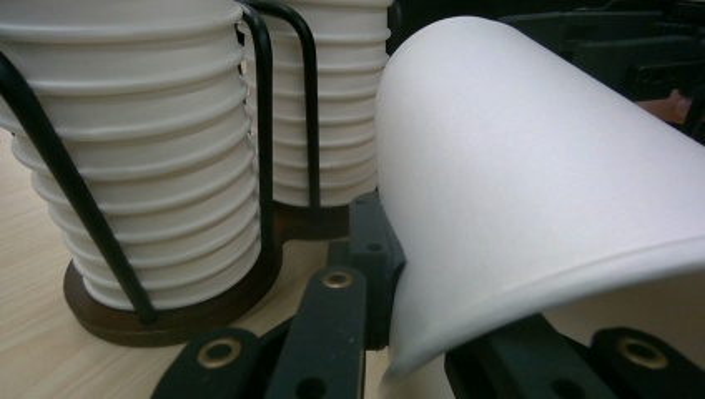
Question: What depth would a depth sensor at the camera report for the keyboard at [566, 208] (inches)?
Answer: not in view

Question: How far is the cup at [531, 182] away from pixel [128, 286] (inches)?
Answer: 6.0 inches

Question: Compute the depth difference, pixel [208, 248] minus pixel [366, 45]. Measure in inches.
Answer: -1.2 inches

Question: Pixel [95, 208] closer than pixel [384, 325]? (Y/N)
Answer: N

